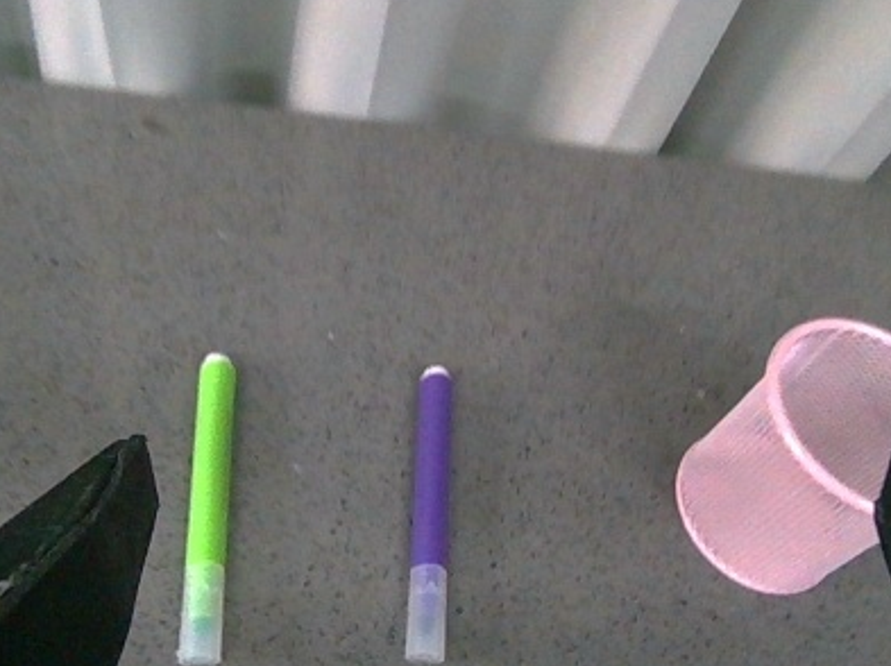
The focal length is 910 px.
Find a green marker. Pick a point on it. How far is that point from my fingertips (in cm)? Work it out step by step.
Where the fingertips would meet: pixel (507, 478), depth: about 10.2 cm
Green marker: pixel (198, 649), depth: about 33.5 cm
Ahead = object depth - fingertip depth = 33.5 - 10.2 = 23.3 cm
Right of the fingertips: about -9.4 cm
Down from the fingertips: about 11.3 cm
Straight-line distance = sqrt(ahead^2 + right^2 + down^2) = sqrt(23.3^2 + (-9.4)^2 + 11.3^2) = 27.5 cm
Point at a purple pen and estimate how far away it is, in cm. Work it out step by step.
Location: (436, 386)
Edges: (425, 660), (433, 368)
Size in pixels = sqrt((433 - 425)^2 + (660 - 368)^2) = 292 px
Physical size: about 13.1 cm
Depth = focal length * physical size / size in pixels = 910 * 13.1 / 292 = 40.8 cm
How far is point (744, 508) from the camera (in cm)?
37.8
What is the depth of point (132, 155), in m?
0.495
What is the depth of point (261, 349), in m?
0.432
